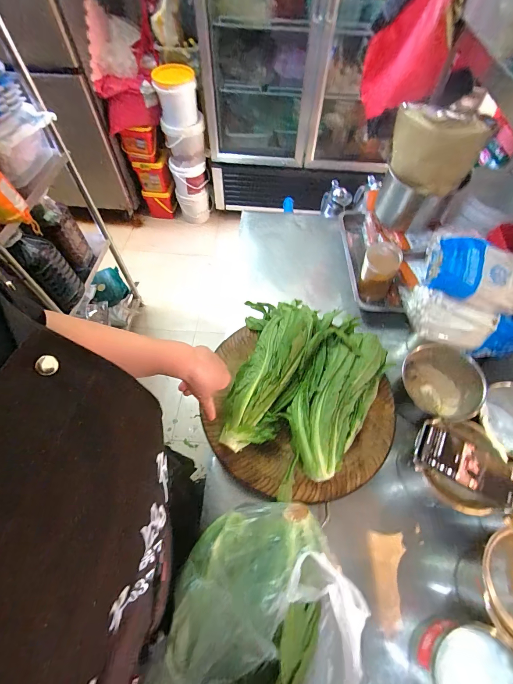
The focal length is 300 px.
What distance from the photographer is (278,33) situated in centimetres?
146.3

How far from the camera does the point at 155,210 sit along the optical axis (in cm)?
210.6

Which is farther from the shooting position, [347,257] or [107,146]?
[107,146]

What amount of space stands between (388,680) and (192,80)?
7.162ft

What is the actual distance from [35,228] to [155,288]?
121.4cm

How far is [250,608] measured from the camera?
407 millimetres

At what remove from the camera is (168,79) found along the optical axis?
1474mm

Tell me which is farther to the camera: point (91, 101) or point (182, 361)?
point (91, 101)

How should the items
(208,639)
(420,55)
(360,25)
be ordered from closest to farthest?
(208,639) → (420,55) → (360,25)

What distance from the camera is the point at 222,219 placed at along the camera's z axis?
2124 mm

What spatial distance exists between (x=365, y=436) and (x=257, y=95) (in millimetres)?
1910

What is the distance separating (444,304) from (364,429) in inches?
11.05

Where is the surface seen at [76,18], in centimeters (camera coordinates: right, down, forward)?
(-75.7, -136.0, 126.5)

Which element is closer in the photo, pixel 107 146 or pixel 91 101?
pixel 91 101

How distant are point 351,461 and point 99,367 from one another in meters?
0.484

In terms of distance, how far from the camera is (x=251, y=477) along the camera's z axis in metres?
0.535

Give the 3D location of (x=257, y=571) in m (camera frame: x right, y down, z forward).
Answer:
(0.002, 0.335, 0.439)

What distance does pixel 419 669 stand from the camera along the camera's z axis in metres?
0.491

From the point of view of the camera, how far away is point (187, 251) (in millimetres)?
2018

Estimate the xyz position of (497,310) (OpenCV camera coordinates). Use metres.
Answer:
(0.437, -0.058, 0.546)

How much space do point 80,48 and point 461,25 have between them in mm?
1532

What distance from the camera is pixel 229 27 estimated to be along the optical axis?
4.771ft

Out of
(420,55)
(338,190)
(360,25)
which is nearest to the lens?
(420,55)
